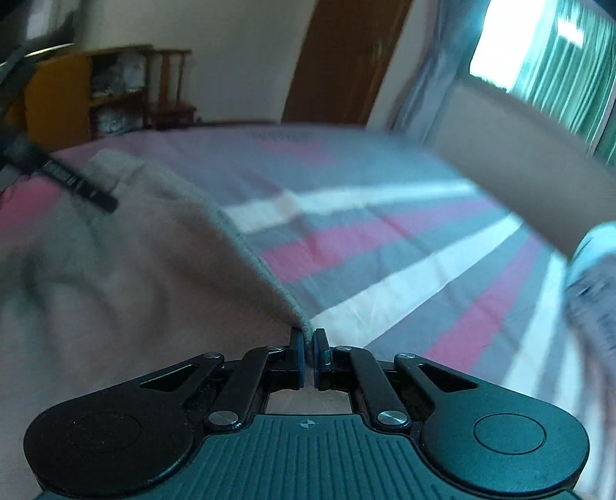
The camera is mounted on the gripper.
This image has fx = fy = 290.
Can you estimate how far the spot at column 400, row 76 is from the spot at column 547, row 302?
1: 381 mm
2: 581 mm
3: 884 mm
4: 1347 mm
4
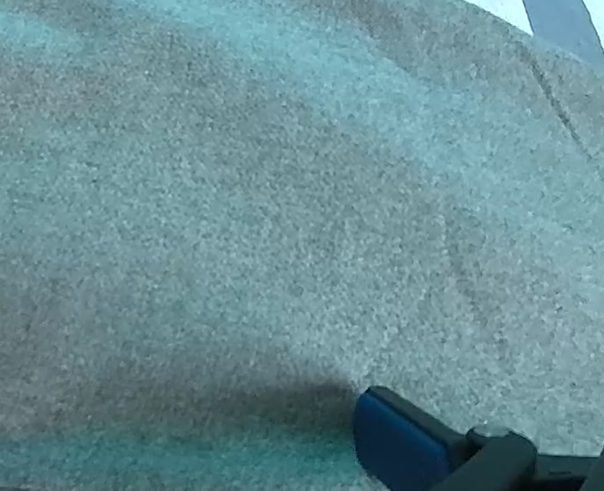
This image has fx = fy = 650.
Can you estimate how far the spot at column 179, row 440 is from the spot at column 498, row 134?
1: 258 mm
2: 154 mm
2
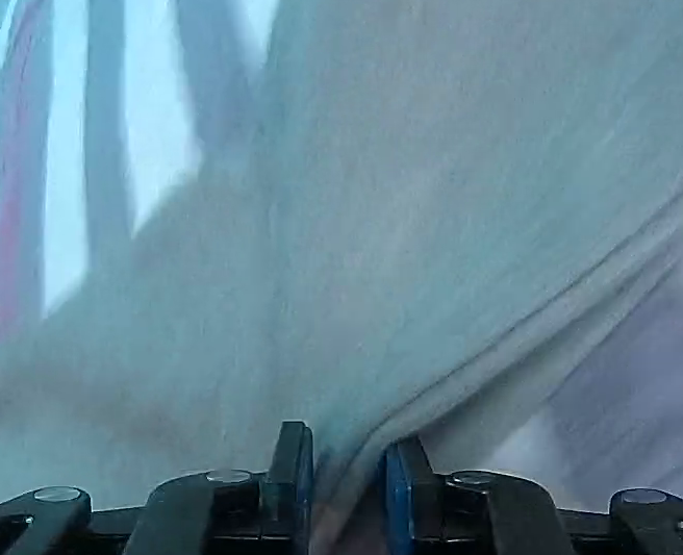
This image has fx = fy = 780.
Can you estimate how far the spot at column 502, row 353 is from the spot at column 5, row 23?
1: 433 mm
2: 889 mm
2
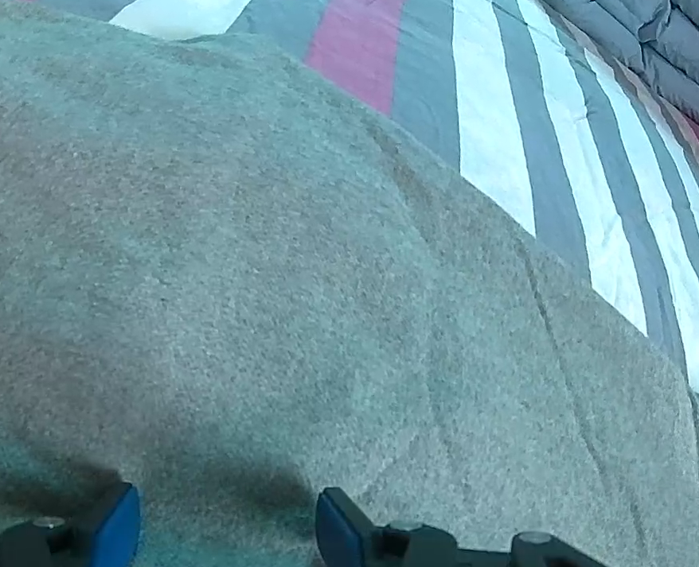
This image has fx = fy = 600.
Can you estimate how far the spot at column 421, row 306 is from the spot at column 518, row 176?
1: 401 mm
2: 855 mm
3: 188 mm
3
